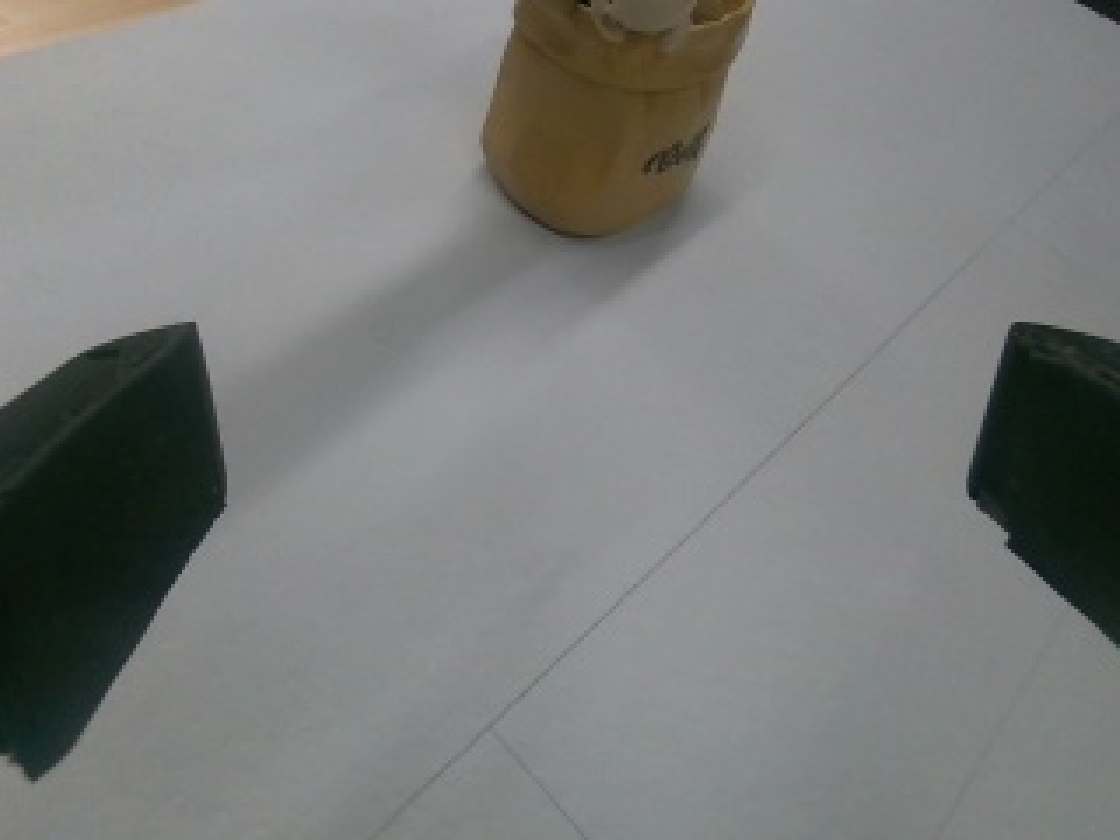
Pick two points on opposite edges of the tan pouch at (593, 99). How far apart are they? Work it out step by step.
Real size ~ 7.3 cm
Edge pixels: (497, 75), (707, 129)
Size in the image = sqrt((707 - 497)**2 + (129 - 75)**2) = 217 px
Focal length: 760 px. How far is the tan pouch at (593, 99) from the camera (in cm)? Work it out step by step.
Distance from the camera = focal length * real size / size in the image = 760 * 7.3 / 217 = 25.6 cm
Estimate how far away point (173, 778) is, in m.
0.164
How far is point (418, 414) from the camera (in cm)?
22.5
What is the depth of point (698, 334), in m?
0.261
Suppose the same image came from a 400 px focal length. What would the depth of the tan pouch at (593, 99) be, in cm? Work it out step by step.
Distance from the camera = focal length * real size / size in the image = 400 * 7.3 / 217 = 13.5 cm
